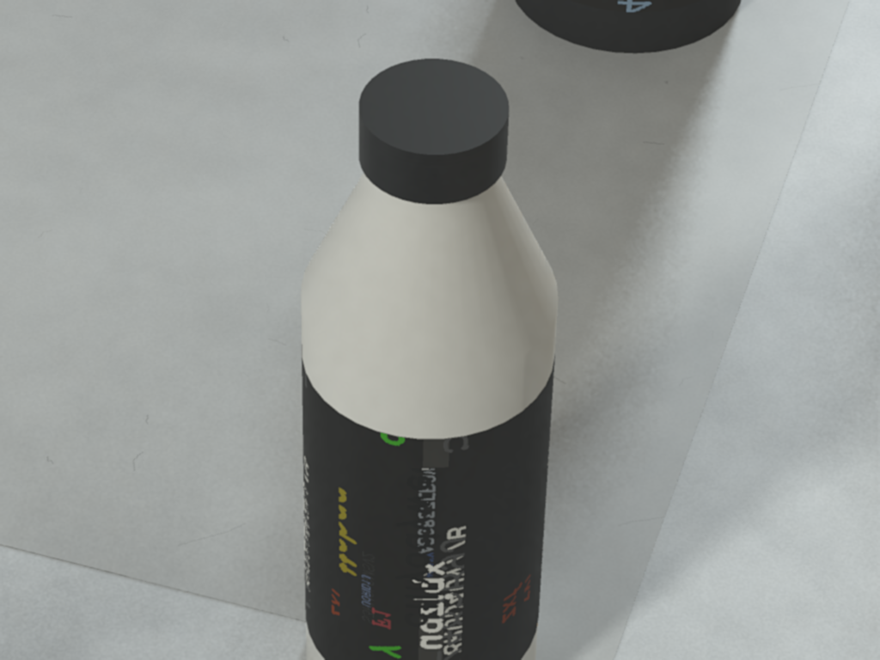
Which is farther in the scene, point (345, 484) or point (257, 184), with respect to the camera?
point (257, 184)

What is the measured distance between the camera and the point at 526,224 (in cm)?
65.7

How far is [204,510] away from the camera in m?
0.777

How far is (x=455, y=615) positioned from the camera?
69.7 centimetres

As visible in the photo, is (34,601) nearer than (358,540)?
No

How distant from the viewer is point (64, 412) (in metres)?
0.800

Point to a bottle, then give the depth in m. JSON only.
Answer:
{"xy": [427, 386], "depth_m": 0.647}

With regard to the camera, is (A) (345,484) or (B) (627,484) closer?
(A) (345,484)

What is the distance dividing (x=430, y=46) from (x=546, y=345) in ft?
0.869

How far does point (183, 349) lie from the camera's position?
2.682ft

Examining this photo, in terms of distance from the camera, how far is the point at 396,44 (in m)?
0.910

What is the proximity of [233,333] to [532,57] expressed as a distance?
0.463ft

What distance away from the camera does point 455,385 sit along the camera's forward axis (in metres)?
0.647

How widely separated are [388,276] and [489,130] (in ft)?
0.124

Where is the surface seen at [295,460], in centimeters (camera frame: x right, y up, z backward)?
(-3.6, -3.2, -79.0)

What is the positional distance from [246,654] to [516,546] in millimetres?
85

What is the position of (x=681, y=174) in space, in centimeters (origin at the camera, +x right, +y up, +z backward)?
(6.6, 4.3, -87.1)

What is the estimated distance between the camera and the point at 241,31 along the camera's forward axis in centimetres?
91.3
